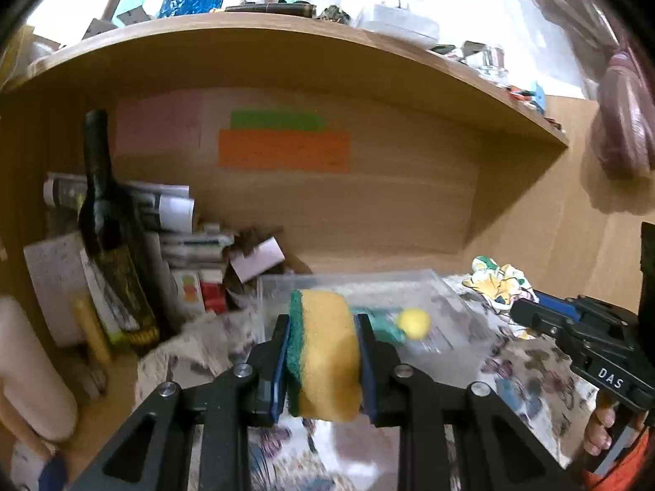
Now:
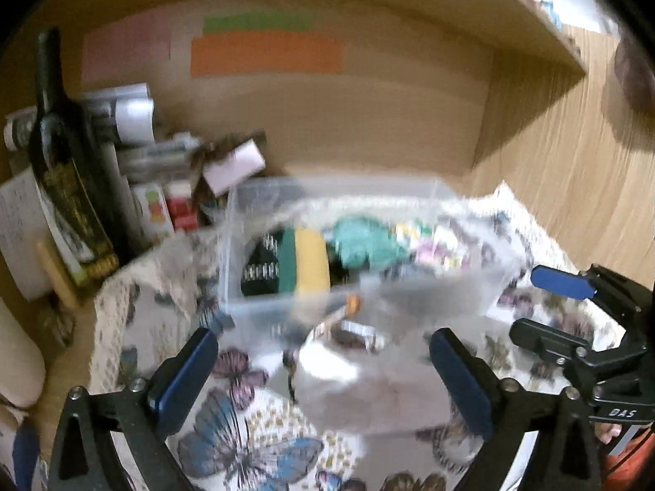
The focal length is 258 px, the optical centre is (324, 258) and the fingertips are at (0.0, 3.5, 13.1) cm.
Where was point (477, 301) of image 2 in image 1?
[464, 369]
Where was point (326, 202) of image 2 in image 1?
[334, 287]
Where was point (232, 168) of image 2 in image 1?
[256, 259]
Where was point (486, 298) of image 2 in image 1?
[471, 367]
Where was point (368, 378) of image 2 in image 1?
[368, 432]
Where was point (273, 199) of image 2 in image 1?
[290, 289]
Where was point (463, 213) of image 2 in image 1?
[453, 293]
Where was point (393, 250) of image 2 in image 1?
[392, 332]
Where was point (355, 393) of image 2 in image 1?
[360, 445]
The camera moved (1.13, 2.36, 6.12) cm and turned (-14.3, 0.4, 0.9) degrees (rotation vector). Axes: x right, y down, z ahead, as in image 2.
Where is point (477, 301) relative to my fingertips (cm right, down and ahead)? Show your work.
In image 1: (464, 369)
Lens distortion: too large to triangulate
Depth ≈ 22.2 cm
Right of the camera ≈ 15.3 cm
Down from the camera ≈ 4.3 cm
Offset = (right, down, depth) − fingertips = (15.3, 4.3, 22.2) − (0.0, 3.5, 13.1) = (15.3, 0.8, 9.1) cm
Between the fingers? no
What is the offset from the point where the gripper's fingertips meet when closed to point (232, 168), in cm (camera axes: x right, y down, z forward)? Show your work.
In image 1: (256, 259)
Lens distortion: too large to triangulate
Depth ≈ 27.7 cm
Right of the camera ≈ -10.8 cm
Down from the camera ≈ -10.6 cm
Offset = (right, down, depth) − fingertips = (-10.8, -10.6, 27.7) − (0.0, 3.5, 13.1) = (-10.8, -14.1, 14.6) cm
Between the fingers? no
